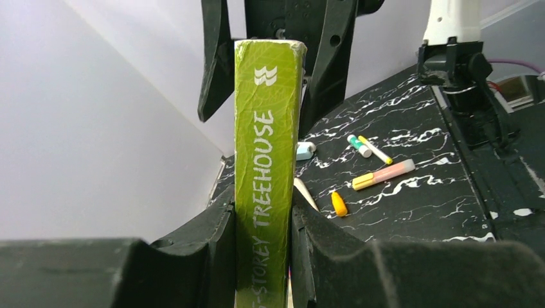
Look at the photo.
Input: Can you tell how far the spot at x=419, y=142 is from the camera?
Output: 531 mm
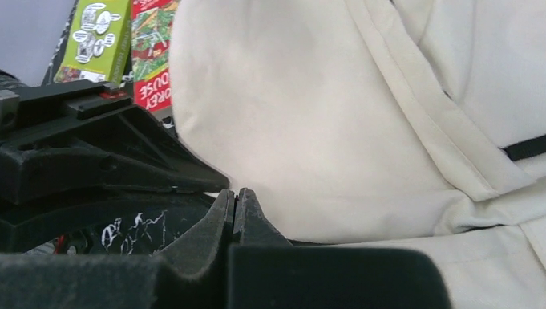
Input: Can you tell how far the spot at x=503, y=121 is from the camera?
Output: 232 mm
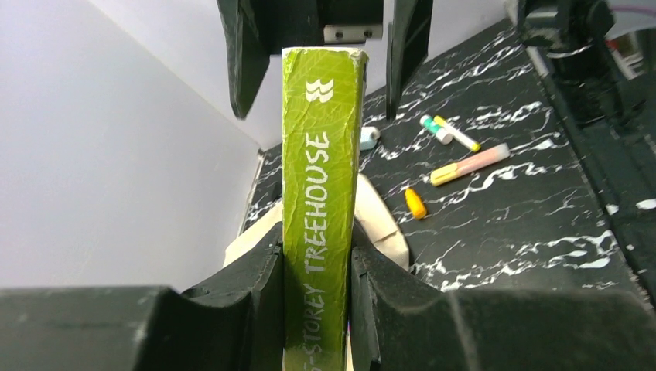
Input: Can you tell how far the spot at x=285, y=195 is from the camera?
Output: 105 mm
